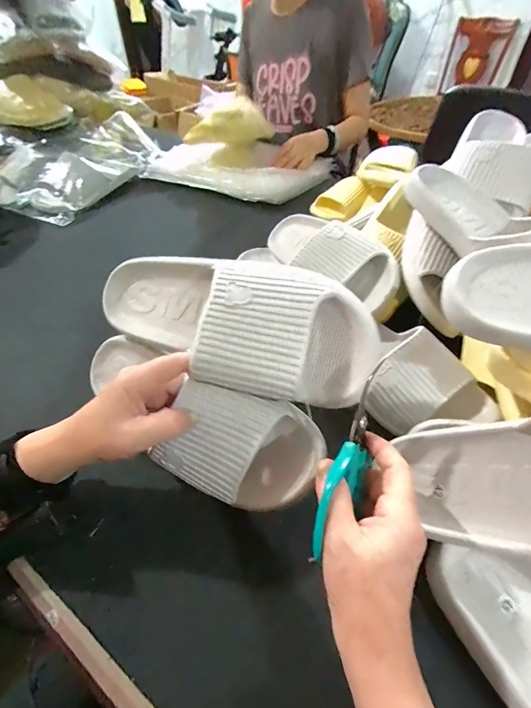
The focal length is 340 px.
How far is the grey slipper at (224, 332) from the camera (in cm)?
31.3
